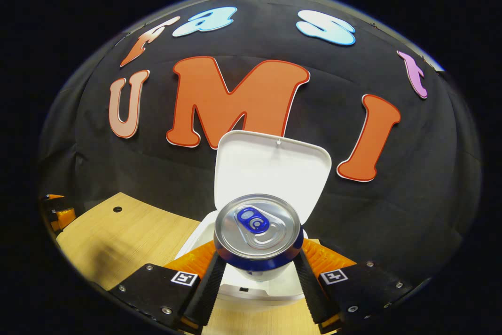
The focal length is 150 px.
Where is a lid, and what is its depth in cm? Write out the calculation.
Pixel: (271, 165)
Edges: (215, 167), (324, 185)
Size in pixels = sqrt((324 - 215)^2 + (185 - 167)^2) = 110 px
True size ≈ 19.0 cm
Distance = focal length * true size / size in pixels = 150 * 19.0 / 110 = 25.9 cm
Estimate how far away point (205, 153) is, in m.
0.42
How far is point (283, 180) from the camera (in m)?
0.25
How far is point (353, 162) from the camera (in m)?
0.38
